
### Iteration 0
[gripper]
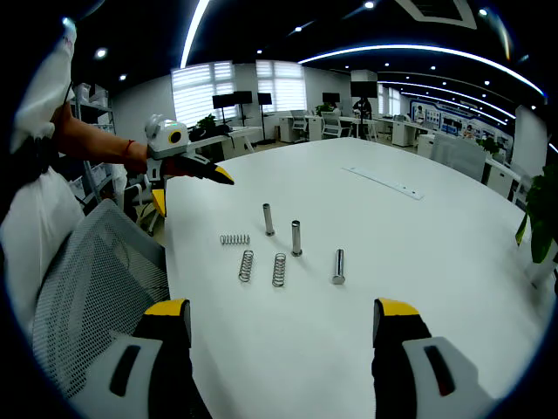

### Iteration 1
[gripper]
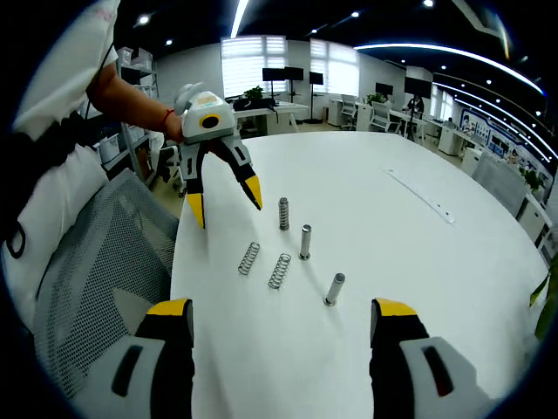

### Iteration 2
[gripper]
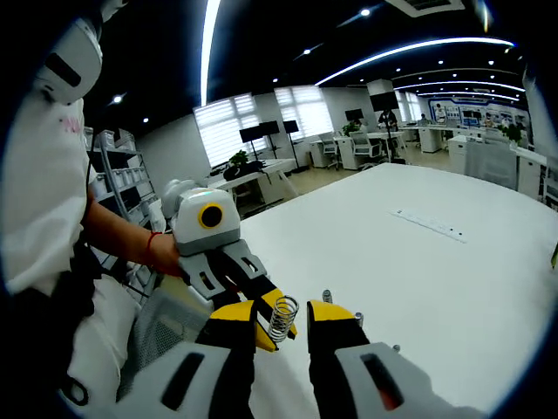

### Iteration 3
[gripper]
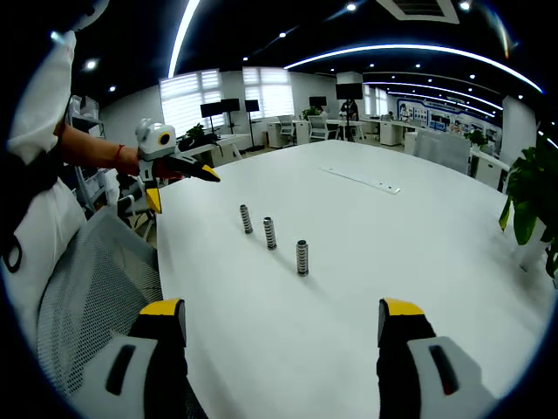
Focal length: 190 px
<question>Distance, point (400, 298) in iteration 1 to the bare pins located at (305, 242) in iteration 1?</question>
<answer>approx 16.4 cm</answer>
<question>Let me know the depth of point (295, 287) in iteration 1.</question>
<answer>23.4 cm from the camera.</answer>
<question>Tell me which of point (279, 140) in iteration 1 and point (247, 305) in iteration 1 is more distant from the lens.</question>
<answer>Point (279, 140) in iteration 1 is the farther one.</answer>
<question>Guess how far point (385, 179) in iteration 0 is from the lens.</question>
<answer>The depth is 51.5 cm.</answer>
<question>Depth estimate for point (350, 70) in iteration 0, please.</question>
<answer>I'd estimate 450.0 cm.</answer>
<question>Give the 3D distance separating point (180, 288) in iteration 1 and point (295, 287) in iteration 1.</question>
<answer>Somewhere around 16.9 cm.</answer>
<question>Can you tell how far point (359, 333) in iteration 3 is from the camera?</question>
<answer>Its depth is about 16.8 cm.</answer>
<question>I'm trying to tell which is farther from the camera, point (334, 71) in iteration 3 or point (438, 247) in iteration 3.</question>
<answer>The farther one is point (334, 71) in iteration 3.</answer>
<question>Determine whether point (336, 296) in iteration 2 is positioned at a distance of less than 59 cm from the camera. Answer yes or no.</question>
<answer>yes</answer>
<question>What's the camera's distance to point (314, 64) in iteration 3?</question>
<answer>About 423.2 cm.</answer>
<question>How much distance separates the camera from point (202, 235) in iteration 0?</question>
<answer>34.9 cm.</answer>
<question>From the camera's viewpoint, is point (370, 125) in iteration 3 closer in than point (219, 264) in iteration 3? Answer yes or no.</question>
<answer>no</answer>
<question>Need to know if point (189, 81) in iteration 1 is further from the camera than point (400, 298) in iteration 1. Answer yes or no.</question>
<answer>yes</answer>
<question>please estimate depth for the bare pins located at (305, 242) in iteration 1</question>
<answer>25.0 cm or so.</answer>
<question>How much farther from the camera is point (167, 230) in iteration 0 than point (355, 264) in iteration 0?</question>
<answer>Something like 11.6 cm.</answer>
